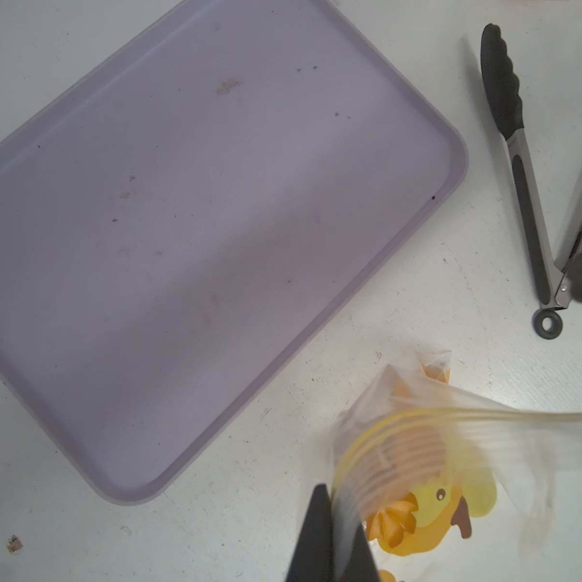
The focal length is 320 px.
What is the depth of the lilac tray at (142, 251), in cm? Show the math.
Real size ≈ 40.6 cm
Edges: (6, 383), (360, 36)
Apparent size = √((360 - 6)² + (383 - 36)²) = 496 px
Distance from the camera = focal length × real size / apparent size = 320 × 40.6 / 496 = 26.2 cm
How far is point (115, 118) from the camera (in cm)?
28.1
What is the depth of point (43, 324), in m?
0.253
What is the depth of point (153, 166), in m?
0.276
